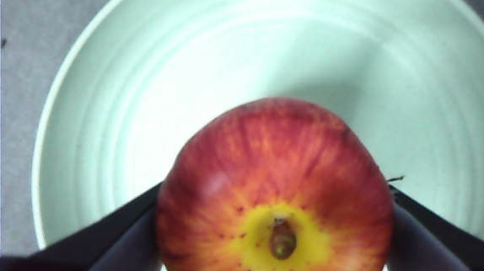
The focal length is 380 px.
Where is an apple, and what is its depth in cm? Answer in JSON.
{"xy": [274, 197], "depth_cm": 9.1}
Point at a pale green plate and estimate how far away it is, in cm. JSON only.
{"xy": [325, 19], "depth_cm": 16.9}
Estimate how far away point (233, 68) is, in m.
0.176
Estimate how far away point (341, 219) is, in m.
0.093
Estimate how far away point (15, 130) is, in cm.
18.7
